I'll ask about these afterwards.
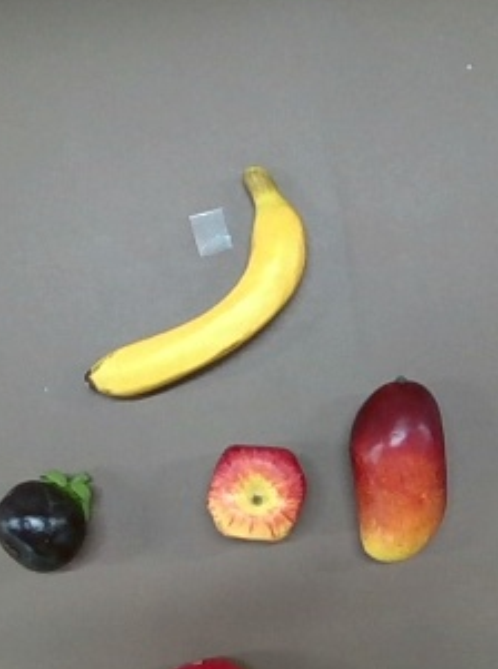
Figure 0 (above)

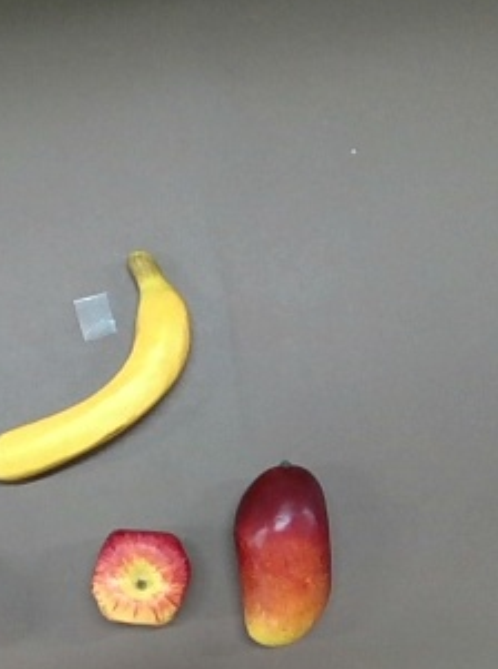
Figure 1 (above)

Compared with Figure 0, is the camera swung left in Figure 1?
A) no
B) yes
A
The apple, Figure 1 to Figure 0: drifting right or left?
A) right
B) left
A
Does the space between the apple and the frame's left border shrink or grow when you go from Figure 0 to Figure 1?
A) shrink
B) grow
A
